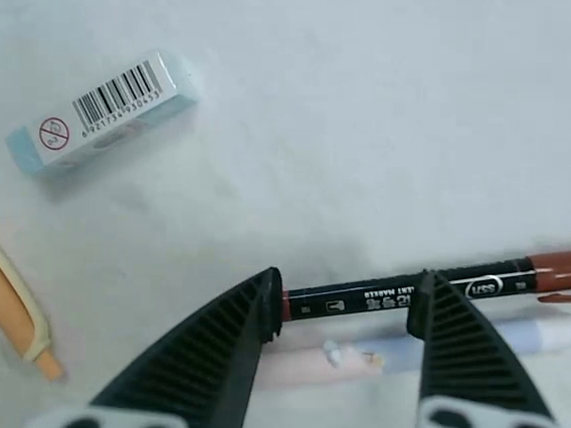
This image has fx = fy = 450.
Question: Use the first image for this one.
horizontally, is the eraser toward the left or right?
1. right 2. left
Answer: 2.

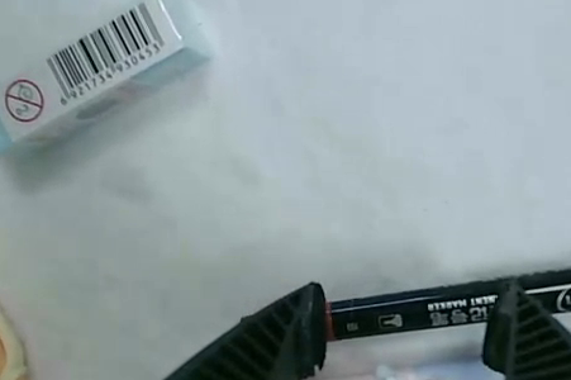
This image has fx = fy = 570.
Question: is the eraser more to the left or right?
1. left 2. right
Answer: 1.

